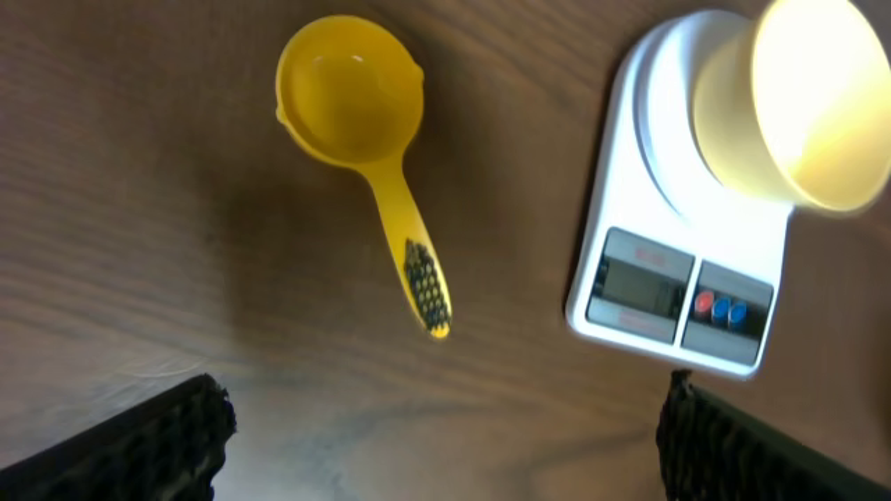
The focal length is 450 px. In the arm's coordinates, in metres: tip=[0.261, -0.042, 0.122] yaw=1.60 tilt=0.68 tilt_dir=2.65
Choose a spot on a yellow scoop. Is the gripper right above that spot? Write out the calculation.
Yellow scoop: pixel (351, 77)
Going straight down, the gripper lands at: (343, 351)
Gap right in the image ≈ -0.003 m
Gap up in the image ≈ 0.133 m
Image right, in the arm's axes = (cos(yaw), sin(yaw)) = (cos(1.60), sin(1.60)) = (-0.029, 1.000)
Image up, in the arm's axes = (-sin(yaw), cos(yaw)) = (-1.000, -0.029)
Move = gap right × image right + gap up × image up = -0.003 × (-0.029, 1.000) + 0.133 × (-1.000, -0.029) = (-0.133, -0.007) m
Target = tip + move = (0.261, -0.042) + (-0.133, -0.007) = (0.128, -0.049) m
Distance to move = √((-0.133)² + (-0.007)²) = 0.133 m
Lined up (within 0.02 m)? 0.133 ≥ 0.02, so no
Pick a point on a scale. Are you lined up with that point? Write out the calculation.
Scale: pixel (675, 284)
Going straight down, the gripper lands at: (343, 351)
Gap right in the image ≈ 0.190 m
Gap up in the image ≈ 0.035 m
Image right, in the arm's axes = (cos(yaw), sin(yaw)) = (cos(1.60), sin(1.60)) = (-0.029, 1.000)
Image up, in the arm's axes = (-sin(yaw), cos(yaw)) = (-1.000, -0.029)
Move = gap right × image right + gap up × image up = 0.190 × (-0.029, 1.000) + 0.035 × (-1.000, -0.029) = (-0.041, 0.189) m
Target = tip + move = (0.261, -0.042) + (-0.041, 0.189) = (0.220, 0.147) m
Distance to move = √((-0.041)² + 0.189²) = 0.193 m
Lined up (within 0.02 m)? 0.193 ≥ 0.02, so no
